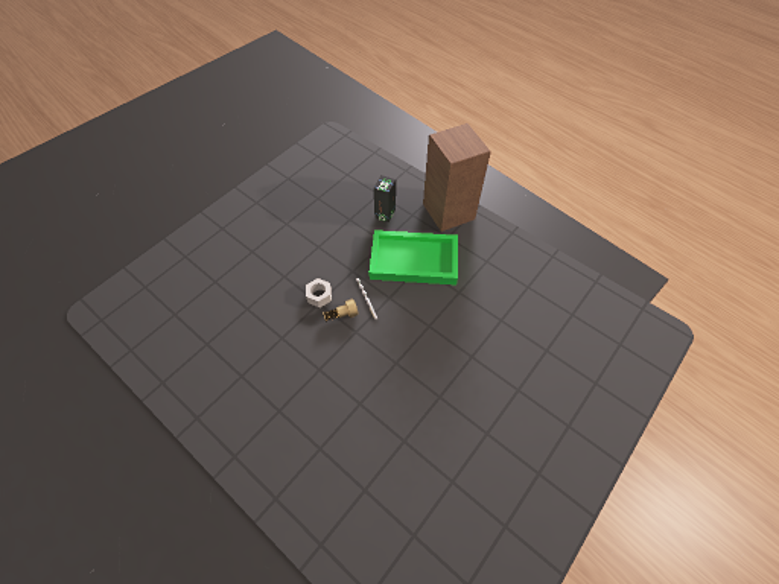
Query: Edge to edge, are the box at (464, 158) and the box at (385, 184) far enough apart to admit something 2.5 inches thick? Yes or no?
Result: no
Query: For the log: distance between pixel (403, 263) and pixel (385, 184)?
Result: 3.6 inches
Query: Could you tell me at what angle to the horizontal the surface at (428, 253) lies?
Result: 0°
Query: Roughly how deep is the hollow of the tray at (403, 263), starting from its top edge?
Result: 0.3 inches
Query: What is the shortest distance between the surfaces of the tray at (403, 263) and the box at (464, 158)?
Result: 0.6 inches
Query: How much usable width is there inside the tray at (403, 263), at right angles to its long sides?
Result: 1.9 inches
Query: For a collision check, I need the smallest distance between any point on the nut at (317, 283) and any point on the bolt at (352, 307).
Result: 0.5 inches
